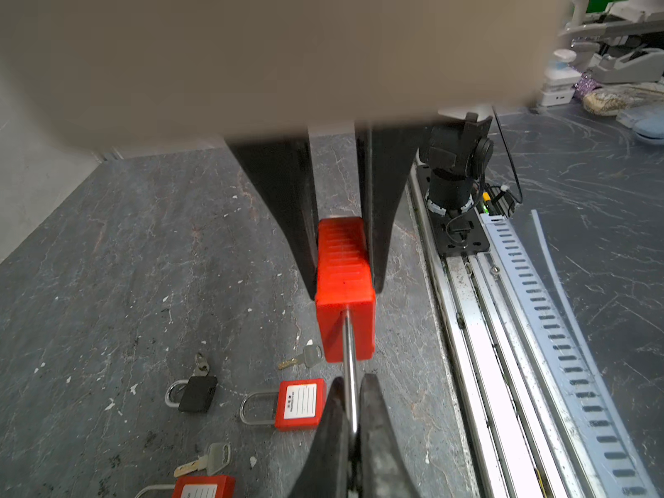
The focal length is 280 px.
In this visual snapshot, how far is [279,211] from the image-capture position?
91 millimetres

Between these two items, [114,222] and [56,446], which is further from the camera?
[114,222]

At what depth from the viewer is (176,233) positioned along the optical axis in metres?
0.509

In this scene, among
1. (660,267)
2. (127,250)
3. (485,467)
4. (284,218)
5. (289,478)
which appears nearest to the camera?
(284,218)

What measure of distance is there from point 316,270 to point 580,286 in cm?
37.4

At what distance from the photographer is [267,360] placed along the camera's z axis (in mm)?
337

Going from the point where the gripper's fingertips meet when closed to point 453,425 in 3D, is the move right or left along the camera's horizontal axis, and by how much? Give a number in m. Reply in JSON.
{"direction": "right", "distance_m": 0.108}

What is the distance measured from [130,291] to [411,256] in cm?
41.2

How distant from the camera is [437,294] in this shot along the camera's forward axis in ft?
1.156

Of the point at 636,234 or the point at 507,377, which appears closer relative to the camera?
the point at 507,377

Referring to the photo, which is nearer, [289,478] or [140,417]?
[289,478]

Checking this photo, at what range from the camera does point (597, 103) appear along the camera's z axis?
502 mm

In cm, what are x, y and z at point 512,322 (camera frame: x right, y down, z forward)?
(21.0, 7.9, 31.0)

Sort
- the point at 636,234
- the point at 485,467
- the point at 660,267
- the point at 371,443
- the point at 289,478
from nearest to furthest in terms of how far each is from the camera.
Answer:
1. the point at 371,443
2. the point at 485,467
3. the point at 289,478
4. the point at 660,267
5. the point at 636,234

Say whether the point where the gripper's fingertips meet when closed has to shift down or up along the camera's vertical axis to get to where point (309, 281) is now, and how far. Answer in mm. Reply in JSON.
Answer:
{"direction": "up", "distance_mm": 35}

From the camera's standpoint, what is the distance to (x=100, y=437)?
1.051 feet

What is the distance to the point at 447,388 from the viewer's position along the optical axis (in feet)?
0.928

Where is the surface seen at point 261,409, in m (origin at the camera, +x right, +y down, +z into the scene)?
(-0.071, 0.155, 0.305)

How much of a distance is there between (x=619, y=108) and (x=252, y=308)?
0.759 metres

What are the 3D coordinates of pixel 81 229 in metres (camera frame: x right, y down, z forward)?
(-0.460, -0.035, 0.559)

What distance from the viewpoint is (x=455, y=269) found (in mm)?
364

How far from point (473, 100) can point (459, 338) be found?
322mm

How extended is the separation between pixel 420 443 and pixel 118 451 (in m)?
0.299

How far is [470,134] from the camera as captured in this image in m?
0.305

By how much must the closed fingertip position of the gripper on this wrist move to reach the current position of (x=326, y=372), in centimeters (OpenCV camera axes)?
(-1.2, 7.9, 22.0)

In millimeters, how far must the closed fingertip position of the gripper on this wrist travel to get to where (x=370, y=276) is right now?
38

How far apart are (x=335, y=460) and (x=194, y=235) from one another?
49.8 cm
